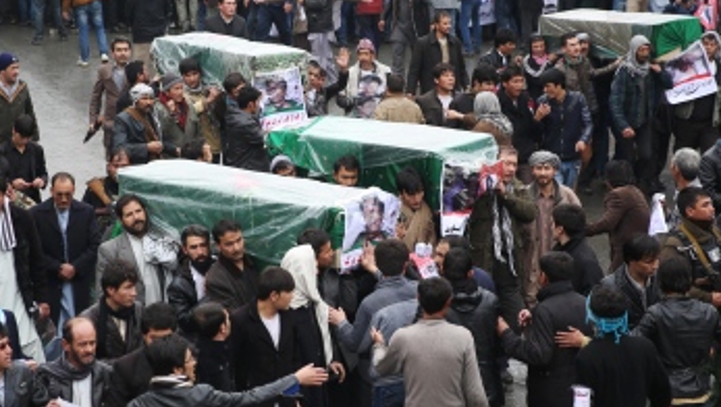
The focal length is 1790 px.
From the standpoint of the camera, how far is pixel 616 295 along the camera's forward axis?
329 inches

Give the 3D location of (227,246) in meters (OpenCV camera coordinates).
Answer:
(-0.73, 0.23, 9.78)

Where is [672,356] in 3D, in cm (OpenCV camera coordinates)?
(158, 78, 915)

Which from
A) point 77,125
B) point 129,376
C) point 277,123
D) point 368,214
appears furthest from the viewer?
point 77,125

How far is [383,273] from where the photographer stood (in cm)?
947

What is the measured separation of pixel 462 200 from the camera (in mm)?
11233

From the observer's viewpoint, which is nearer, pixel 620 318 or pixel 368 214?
pixel 620 318

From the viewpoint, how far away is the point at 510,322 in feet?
36.9

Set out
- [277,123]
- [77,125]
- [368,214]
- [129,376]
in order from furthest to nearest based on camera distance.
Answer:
[77,125]
[277,123]
[368,214]
[129,376]

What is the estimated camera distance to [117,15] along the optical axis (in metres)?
25.2

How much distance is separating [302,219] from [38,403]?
2429 millimetres

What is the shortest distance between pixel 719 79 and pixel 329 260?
24.0 ft

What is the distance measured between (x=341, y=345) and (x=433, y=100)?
5.34 metres

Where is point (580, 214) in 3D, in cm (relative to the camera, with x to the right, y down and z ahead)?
(127, 7, 1036)

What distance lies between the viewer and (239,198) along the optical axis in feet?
33.8

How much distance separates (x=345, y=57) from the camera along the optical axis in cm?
1553

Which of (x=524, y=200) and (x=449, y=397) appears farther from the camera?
(x=524, y=200)

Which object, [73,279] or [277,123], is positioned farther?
[277,123]

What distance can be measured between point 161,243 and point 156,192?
370 millimetres

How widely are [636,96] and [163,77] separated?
4.05 m

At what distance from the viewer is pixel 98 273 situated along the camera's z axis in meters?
10.4

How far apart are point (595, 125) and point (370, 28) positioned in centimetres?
697

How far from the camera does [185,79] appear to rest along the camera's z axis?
14472 millimetres
